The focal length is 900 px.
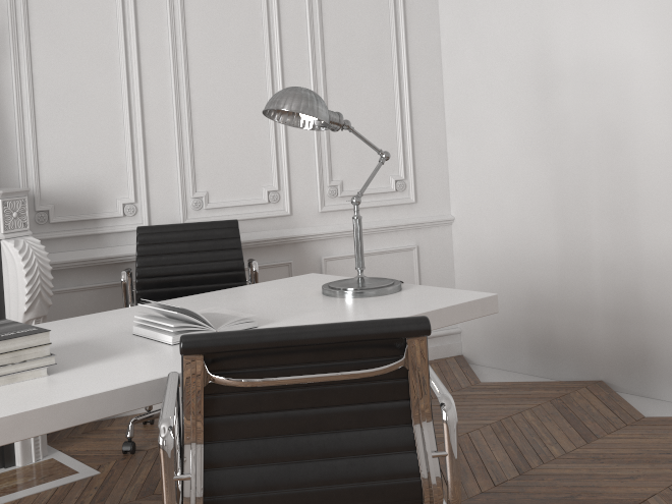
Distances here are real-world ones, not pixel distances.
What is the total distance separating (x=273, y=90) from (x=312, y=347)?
120 inches

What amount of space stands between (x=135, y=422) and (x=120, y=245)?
0.90 metres

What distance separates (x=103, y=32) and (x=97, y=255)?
1069mm

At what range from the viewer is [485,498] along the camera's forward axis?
10.6ft

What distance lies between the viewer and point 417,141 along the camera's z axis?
16.5 feet

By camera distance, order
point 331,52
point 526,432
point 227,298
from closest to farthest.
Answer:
point 227,298 → point 526,432 → point 331,52

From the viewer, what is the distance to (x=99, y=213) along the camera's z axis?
4270 mm

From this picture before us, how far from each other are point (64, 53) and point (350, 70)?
4.98 ft

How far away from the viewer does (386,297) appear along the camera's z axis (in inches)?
115

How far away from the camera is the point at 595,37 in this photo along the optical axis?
432 cm

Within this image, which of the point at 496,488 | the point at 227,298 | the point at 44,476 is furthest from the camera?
the point at 44,476

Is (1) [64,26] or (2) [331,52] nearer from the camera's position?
(1) [64,26]

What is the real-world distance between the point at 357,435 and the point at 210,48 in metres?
3.03

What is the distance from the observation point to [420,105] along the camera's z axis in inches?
197

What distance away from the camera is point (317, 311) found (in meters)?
2.77

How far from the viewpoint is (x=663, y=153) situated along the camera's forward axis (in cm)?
416

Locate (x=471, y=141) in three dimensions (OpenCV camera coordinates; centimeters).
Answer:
(75, -61, 497)

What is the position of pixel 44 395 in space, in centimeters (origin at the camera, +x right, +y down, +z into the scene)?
(-64, 31, 198)

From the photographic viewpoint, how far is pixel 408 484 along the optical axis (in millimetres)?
1850

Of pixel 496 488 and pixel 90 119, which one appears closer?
pixel 496 488

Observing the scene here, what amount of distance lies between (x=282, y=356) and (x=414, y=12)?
3.58m

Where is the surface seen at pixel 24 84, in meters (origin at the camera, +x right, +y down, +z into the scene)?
(-1.44, -0.78, 4.07)

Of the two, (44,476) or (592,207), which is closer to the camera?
(44,476)
